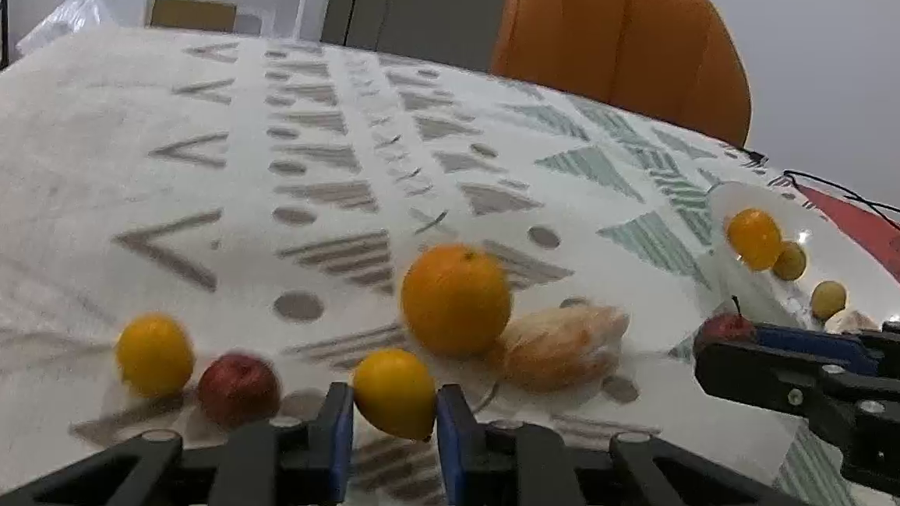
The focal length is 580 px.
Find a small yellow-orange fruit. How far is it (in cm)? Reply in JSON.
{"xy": [394, 393], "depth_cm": 14.4}
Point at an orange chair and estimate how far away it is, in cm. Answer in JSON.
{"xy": [622, 37], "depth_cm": 77.2}
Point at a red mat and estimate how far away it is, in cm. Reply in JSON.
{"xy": [887, 240], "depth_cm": 53.8}
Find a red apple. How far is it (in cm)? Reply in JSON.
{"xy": [238, 388], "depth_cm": 15.8}
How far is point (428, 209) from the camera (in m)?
0.272
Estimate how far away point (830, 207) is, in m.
0.550
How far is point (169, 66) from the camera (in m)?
0.369
